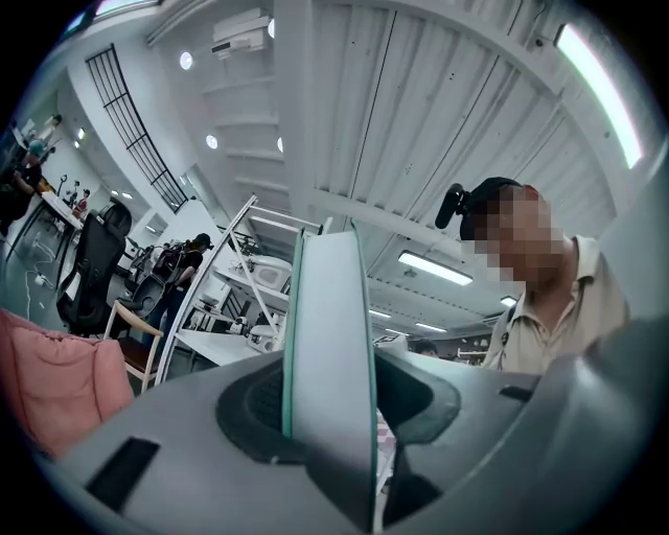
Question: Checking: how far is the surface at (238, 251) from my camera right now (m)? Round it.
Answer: 0.89 m.

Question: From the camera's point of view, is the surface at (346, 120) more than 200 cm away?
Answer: No.

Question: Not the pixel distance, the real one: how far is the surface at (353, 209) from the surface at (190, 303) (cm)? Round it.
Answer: 193 cm.

